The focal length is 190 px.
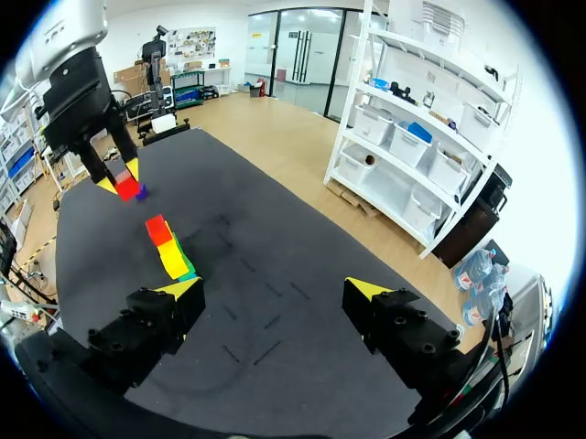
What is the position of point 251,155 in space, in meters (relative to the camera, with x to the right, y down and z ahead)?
(-0.306, -0.613, 1.968)

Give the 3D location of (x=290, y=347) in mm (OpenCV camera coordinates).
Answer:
(16, 214, 252)

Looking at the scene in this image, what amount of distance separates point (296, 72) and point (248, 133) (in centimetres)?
190.9

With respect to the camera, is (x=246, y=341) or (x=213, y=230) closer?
(x=246, y=341)

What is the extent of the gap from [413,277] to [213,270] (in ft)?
4.660

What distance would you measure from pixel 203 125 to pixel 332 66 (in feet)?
7.581

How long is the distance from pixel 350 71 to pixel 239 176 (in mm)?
3048

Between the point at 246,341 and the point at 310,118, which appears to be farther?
the point at 310,118

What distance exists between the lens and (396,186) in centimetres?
157.9

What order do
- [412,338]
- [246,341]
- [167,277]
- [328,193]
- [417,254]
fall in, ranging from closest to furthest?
[412,338], [246,341], [167,277], [417,254], [328,193]

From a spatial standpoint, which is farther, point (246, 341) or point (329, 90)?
point (329, 90)

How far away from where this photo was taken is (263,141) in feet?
7.201

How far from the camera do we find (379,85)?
100.4cm

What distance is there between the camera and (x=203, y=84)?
2976 mm

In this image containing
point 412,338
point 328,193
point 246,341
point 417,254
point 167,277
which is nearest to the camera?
point 412,338

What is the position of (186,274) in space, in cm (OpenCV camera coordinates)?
(-14.5, 9.6, 26.4)

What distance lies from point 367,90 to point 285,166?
1.075 metres

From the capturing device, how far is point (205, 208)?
430mm

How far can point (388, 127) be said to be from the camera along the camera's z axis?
109.9 centimetres

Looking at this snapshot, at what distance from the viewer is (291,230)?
16.41 inches

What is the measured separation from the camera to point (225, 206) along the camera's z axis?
0.443 metres

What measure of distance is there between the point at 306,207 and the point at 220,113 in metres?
2.946

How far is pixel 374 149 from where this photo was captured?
1220 millimetres
